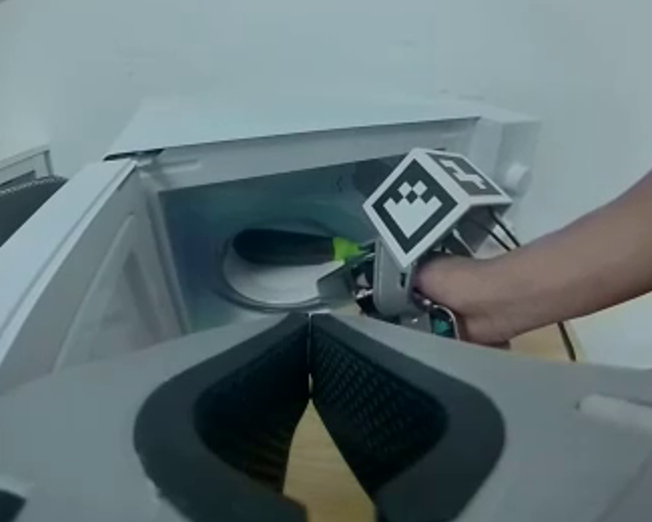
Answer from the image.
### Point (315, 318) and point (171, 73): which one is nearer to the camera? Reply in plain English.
Point (315, 318) is nearer the lens.

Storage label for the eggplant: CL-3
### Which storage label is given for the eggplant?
The eggplant's storage label is CL-3.

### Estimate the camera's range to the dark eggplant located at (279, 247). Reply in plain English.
403mm, roughly.

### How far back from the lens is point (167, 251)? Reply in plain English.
It's 221mm away.

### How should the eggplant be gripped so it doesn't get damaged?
Grip it gently but securely around its body, without squeezing hard.

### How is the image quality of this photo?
Slightly blurry, with muted, hazy colours.

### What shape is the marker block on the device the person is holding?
It is shaped like a cube.

